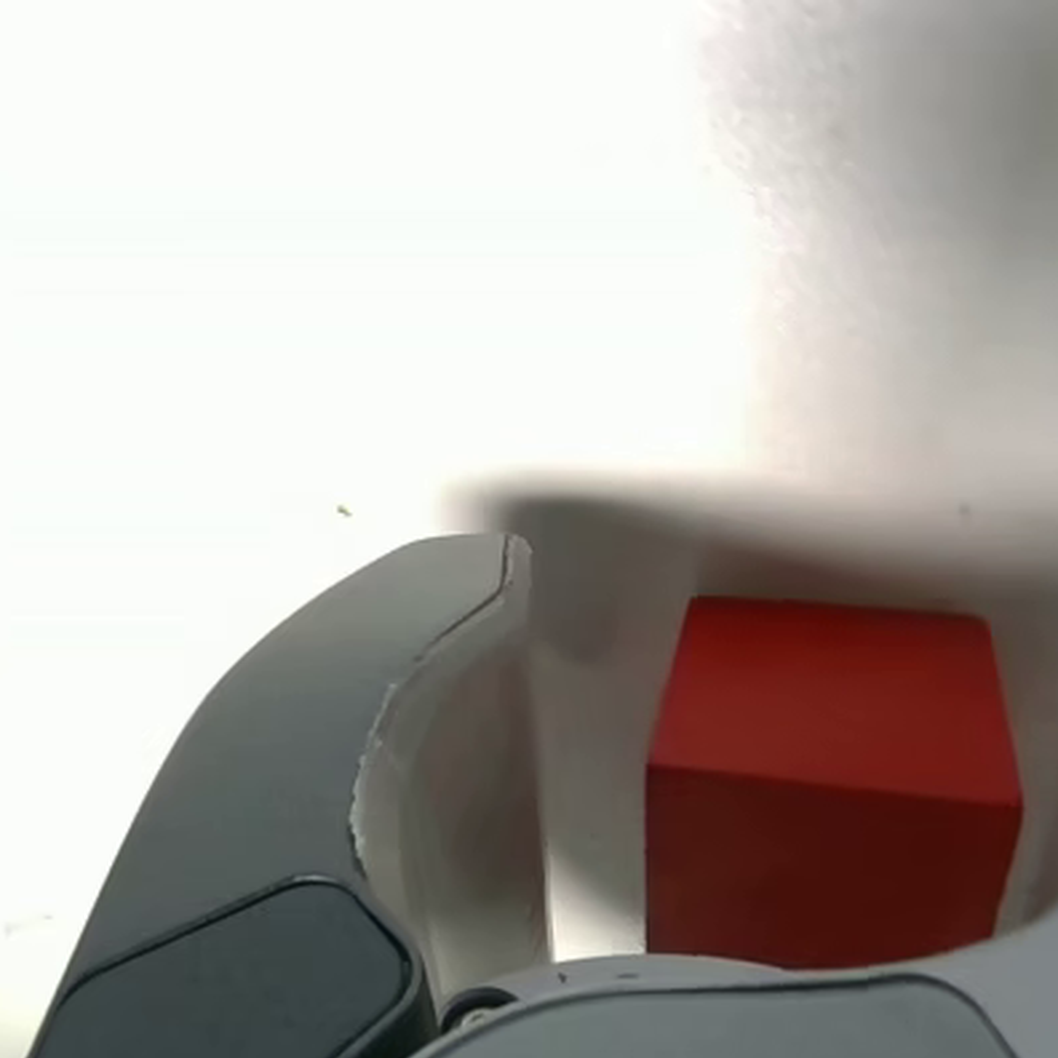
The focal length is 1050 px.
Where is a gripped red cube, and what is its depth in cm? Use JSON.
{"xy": [832, 776], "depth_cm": 11.4}
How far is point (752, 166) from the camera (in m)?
0.12
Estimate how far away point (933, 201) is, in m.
0.12
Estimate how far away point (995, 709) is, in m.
0.12
